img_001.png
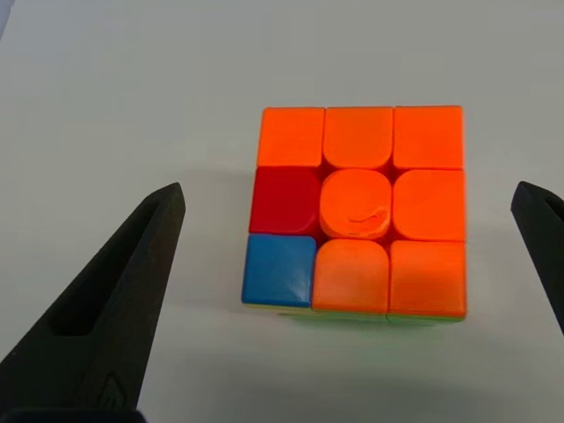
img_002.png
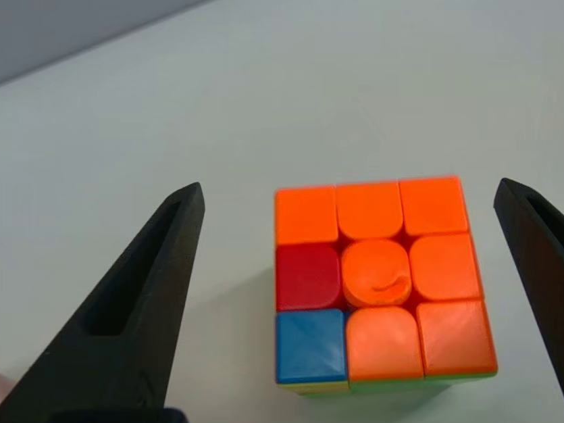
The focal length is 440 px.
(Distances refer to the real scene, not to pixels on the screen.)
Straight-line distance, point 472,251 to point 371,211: 1.2 inches.
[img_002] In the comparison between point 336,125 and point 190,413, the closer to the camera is point 190,413.
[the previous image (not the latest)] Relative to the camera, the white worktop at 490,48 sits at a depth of 7.2 inches.
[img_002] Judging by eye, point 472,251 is 4.8 inches from the camera.
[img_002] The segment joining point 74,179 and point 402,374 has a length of 7.3 inches.
